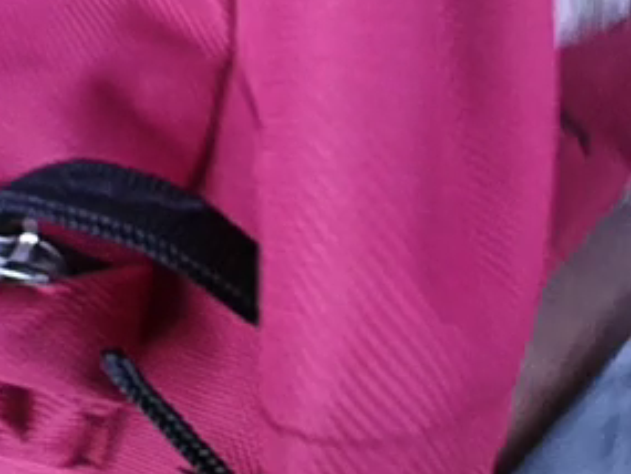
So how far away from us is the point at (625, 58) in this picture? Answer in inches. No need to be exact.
About 6in from the camera.
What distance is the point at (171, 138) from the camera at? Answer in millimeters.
It's 129mm away.
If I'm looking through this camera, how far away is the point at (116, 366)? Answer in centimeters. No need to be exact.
About 12cm from the camera.
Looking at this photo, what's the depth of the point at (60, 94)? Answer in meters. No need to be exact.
0.13m.
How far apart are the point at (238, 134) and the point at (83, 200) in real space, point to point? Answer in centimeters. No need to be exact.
Estimated: 3cm.
